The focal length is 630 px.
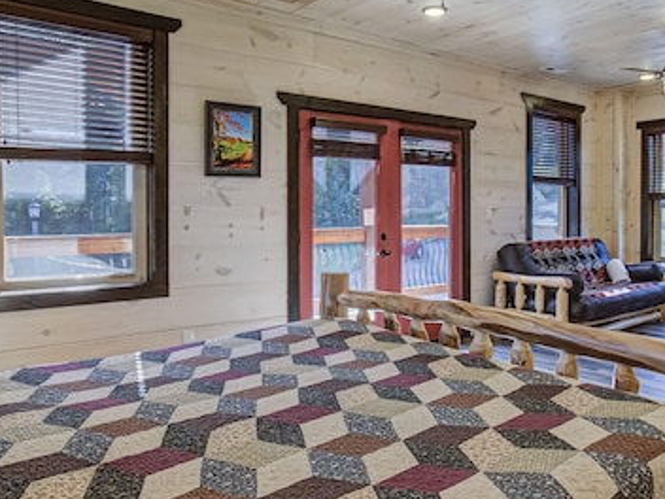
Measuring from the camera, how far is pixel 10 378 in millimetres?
1981

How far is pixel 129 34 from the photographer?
150 inches

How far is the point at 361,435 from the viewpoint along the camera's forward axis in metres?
1.49

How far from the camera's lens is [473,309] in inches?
90.5

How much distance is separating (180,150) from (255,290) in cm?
105

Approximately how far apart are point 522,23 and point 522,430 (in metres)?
3.96

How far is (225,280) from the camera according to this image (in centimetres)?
420

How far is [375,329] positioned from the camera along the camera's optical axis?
8.37ft

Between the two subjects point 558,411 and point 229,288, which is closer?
point 558,411

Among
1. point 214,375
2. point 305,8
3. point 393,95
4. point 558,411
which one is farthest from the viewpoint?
point 393,95

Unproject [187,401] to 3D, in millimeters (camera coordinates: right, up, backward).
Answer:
(-396, -421, -1741)

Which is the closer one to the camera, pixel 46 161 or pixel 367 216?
pixel 46 161

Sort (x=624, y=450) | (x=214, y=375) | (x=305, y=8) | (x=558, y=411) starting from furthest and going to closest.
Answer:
1. (x=305, y=8)
2. (x=214, y=375)
3. (x=558, y=411)
4. (x=624, y=450)

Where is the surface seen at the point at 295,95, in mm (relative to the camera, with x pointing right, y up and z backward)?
(-253, 1081, -4533)

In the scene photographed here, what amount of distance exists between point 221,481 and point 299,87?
3.71 m

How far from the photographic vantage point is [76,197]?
12.3 ft

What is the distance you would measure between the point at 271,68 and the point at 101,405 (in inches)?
125

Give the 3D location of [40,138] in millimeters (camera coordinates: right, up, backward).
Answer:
(-1573, 591, -3533)

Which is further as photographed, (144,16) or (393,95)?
(393,95)

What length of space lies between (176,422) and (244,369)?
1.63 feet

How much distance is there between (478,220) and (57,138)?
368 cm

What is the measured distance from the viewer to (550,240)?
6.20m

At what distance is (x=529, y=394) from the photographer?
1.74 m
